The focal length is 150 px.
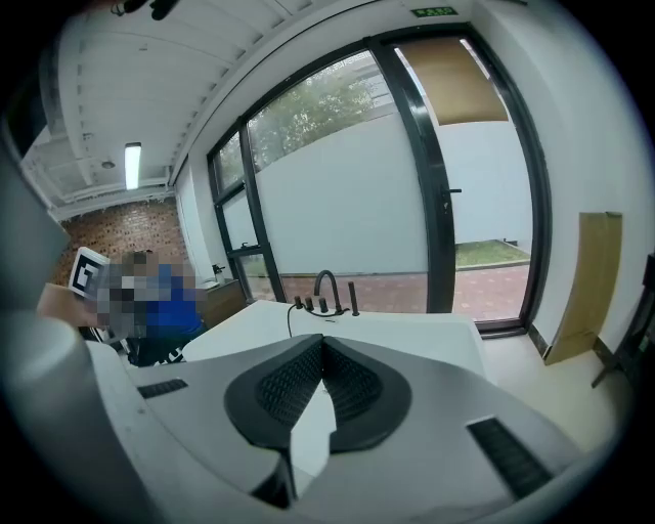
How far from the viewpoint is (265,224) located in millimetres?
1614

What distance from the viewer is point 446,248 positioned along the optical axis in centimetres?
89.2

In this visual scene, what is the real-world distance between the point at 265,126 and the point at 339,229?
4.497 feet

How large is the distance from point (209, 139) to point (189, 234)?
1.508 m

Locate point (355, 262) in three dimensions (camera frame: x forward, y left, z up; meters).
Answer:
(1.274, -0.233, -0.012)

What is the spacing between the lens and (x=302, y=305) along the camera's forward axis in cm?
100.8

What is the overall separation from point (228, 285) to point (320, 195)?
1154mm

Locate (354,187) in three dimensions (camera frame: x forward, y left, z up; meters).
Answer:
(1.091, -0.203, 0.552)

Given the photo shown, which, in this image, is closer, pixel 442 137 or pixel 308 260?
pixel 442 137

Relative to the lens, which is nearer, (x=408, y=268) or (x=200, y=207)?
(x=408, y=268)

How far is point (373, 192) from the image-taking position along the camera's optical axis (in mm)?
1045

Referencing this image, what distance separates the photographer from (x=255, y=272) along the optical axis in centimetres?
200.7

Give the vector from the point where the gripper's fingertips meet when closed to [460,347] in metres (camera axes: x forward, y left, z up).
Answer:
(0.369, -0.557, -0.307)

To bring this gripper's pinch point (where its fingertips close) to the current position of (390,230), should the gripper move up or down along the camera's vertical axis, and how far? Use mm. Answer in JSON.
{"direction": "up", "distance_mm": 274}

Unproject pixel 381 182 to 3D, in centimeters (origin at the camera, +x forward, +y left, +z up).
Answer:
(99.6, -37.9, 55.6)

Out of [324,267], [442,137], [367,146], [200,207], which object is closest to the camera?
[442,137]

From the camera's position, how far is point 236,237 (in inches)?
75.36

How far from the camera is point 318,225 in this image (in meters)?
1.324

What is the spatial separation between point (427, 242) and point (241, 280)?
2396mm

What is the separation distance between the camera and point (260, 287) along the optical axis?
2.049 meters

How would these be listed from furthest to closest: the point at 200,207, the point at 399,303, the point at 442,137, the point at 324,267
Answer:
the point at 200,207 → the point at 324,267 → the point at 399,303 → the point at 442,137

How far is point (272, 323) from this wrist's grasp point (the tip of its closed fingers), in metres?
1.155

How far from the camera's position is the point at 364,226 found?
1.149 metres

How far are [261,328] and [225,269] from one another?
1.400m

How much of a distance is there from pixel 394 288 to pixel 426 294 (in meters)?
0.258

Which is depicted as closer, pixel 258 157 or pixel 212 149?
pixel 258 157

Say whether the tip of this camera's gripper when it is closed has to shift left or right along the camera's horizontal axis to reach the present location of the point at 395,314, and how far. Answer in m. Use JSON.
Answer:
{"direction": "right", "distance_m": 0.360}
